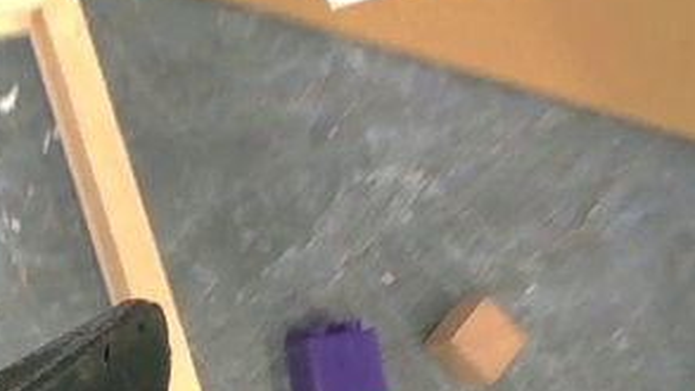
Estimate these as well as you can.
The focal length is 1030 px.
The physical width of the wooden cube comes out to 3.9 cm.
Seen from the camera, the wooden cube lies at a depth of 47.2 cm.
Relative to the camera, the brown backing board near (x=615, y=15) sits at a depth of 58.6 cm.
